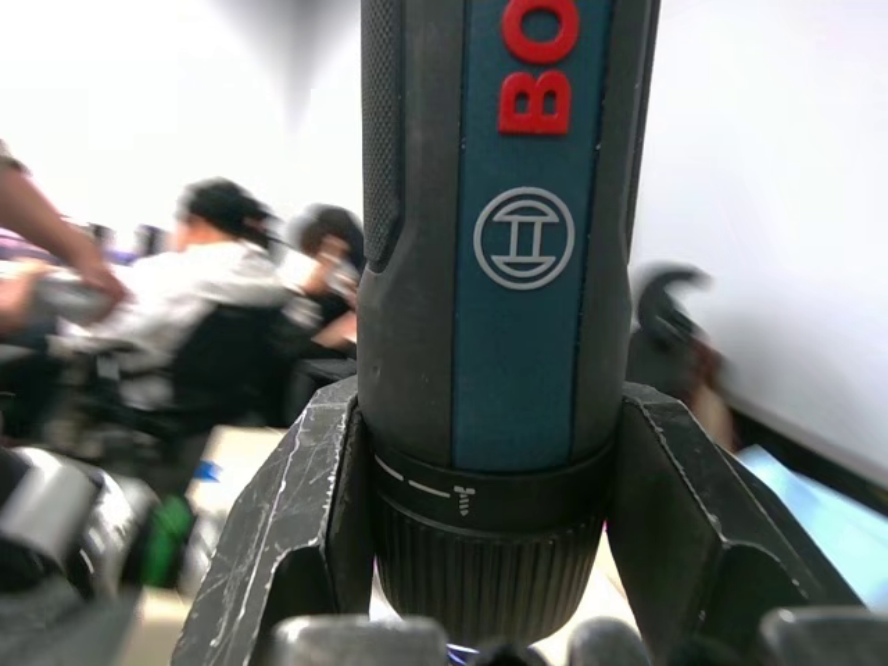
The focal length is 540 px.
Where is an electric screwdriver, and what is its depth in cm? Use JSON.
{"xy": [504, 104], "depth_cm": 5.9}
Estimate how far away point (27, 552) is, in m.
0.29
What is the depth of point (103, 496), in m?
0.30
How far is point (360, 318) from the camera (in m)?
0.07
